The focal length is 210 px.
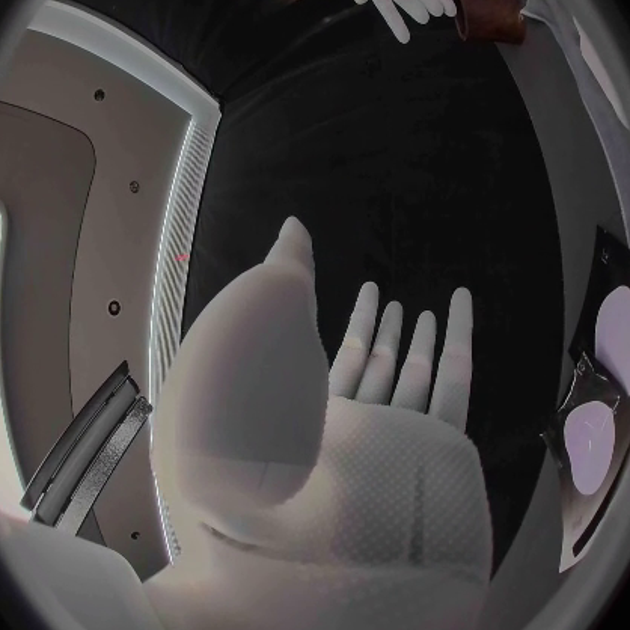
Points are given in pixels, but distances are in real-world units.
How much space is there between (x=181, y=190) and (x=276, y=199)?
0.86 m

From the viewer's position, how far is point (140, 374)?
1.12 metres

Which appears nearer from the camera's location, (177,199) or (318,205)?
(318,205)

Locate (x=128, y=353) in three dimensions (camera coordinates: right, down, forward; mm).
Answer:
(-1257, 231, 1030)

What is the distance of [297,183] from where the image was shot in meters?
0.78

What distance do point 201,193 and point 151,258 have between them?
1.663 feet

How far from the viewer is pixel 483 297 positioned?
45.9 cm

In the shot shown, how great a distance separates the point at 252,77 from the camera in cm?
92.6

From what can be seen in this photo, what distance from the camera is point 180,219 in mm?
1167

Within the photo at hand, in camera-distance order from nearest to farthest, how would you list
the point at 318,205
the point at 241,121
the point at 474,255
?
the point at 474,255 → the point at 318,205 → the point at 241,121

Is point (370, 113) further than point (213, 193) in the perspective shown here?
No

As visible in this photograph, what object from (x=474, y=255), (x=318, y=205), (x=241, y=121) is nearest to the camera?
(x=474, y=255)

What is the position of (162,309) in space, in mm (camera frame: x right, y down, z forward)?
(-1059, -16, 1178)

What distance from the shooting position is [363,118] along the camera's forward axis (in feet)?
2.05

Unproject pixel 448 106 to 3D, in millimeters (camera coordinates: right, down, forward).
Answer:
(479, -576, 477)

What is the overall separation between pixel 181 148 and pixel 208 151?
21.0 centimetres

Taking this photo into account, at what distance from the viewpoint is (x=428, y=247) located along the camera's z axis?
0.54m

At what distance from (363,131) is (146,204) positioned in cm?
131.7

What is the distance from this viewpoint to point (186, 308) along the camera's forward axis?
1287 mm

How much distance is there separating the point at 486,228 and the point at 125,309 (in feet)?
5.91

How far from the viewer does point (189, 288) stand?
49.57 inches

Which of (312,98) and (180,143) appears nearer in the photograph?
(312,98)

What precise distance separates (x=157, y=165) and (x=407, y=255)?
4.950 ft
